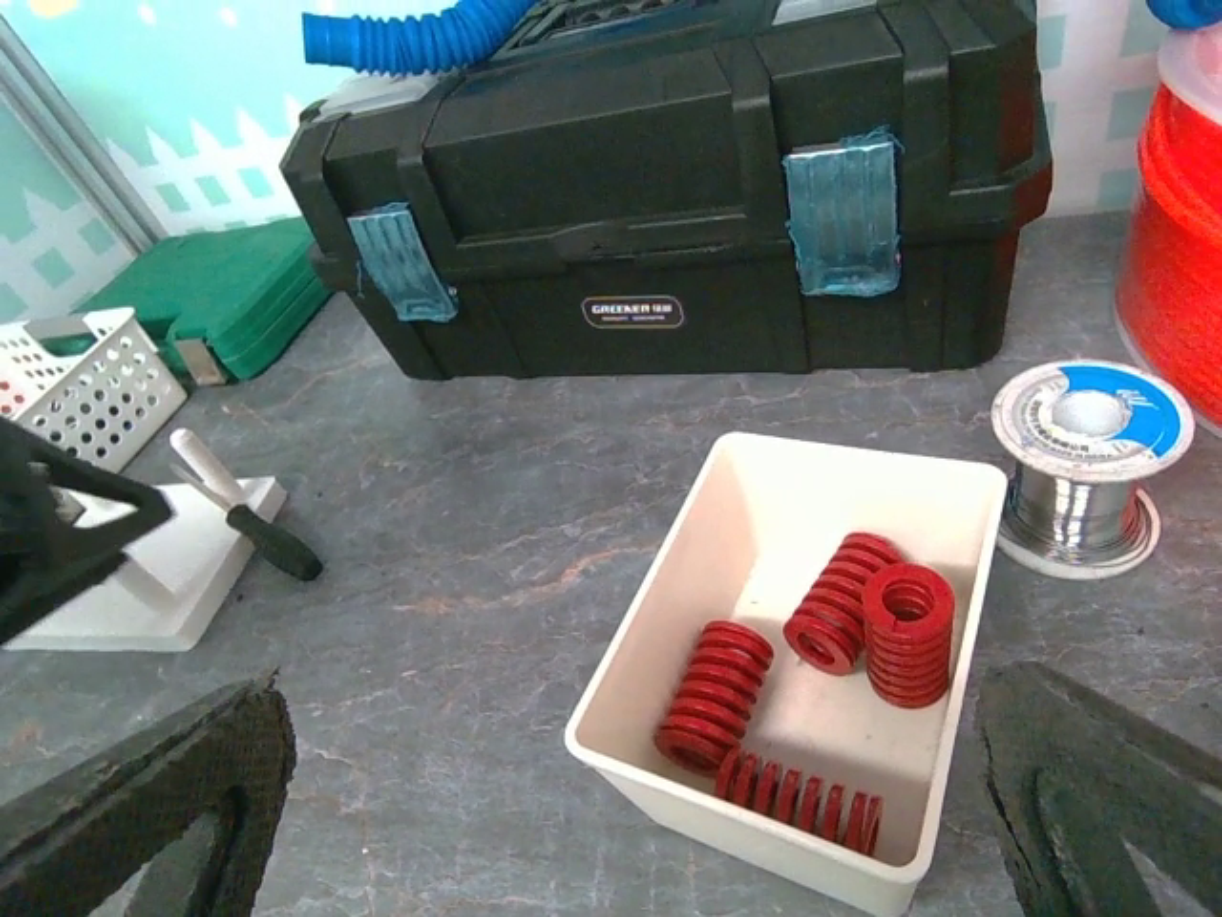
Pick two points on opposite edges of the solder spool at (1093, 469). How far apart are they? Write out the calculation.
Physical size ≈ 8.6 cm
Edge pixels: (1093, 362), (1093, 579)
Size in pixels = 579 - 362 = 217 px
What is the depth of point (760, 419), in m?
0.408
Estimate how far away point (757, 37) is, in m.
0.321
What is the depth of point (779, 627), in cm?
31.2
